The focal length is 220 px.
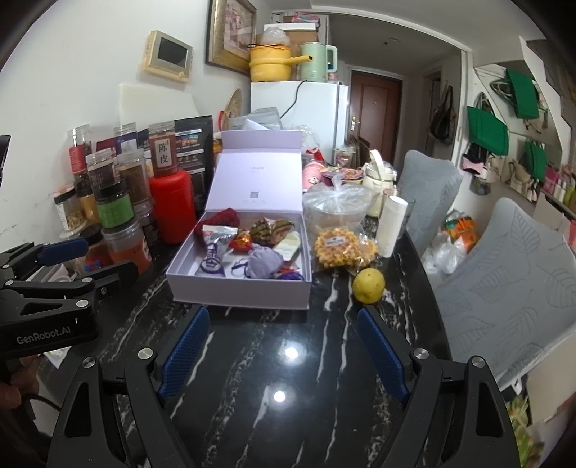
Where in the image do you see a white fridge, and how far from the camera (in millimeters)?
(306,107), 957 millimeters

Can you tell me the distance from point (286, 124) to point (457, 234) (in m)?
1.63

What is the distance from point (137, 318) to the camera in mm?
289

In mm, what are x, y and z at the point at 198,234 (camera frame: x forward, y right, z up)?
(404, -161, 22)

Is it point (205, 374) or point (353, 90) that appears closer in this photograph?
point (205, 374)

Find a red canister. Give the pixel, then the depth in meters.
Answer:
(171, 205), 0.417 meters

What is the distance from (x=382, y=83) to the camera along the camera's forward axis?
8.938 feet

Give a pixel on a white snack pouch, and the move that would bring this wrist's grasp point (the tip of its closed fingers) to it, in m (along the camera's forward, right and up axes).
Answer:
[212, 260], offset (0.225, -0.117, 0.012)

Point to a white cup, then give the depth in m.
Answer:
[392,224], 0.412 m

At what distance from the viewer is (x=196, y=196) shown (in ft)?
1.74

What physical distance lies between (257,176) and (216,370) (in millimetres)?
435

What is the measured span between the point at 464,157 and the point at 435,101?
1397 millimetres

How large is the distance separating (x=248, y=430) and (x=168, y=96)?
84.4cm

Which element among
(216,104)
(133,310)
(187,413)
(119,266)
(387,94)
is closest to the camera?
(119,266)

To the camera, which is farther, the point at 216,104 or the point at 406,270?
the point at 216,104

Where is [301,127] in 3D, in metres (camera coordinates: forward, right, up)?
(0.792, 0.071, 0.470)

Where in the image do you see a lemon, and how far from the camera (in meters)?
(367, 285), 0.317 meters

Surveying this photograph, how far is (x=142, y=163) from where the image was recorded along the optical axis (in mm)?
335

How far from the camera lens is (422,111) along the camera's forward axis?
7.429 feet

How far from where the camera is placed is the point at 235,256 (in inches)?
17.05

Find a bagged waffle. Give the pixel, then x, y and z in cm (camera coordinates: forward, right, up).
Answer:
(340, 247), at (40.0, 10.6, -0.2)

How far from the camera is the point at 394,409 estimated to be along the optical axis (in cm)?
18.9

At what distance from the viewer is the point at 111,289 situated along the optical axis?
0.10 m
